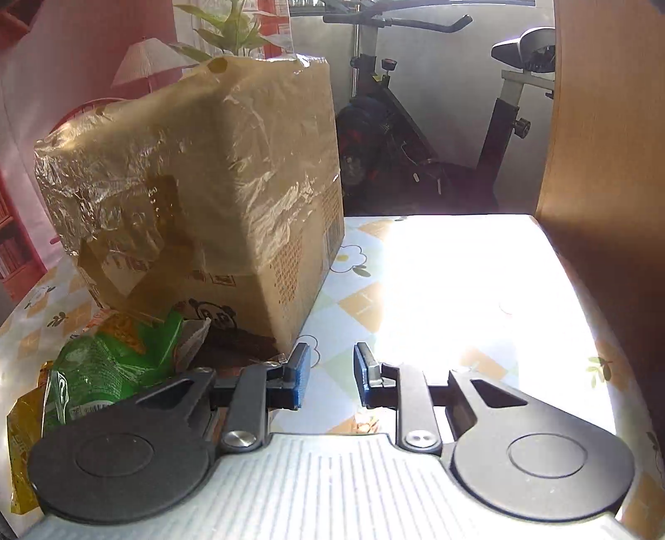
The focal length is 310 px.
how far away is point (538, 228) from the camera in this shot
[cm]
approximately 38.1 centimeters
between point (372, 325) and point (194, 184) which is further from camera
point (372, 325)
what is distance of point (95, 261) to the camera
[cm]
approximately 25.1 centimeters
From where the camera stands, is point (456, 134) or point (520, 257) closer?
point (520, 257)
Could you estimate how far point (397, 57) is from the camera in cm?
approximately 109.4 centimeters
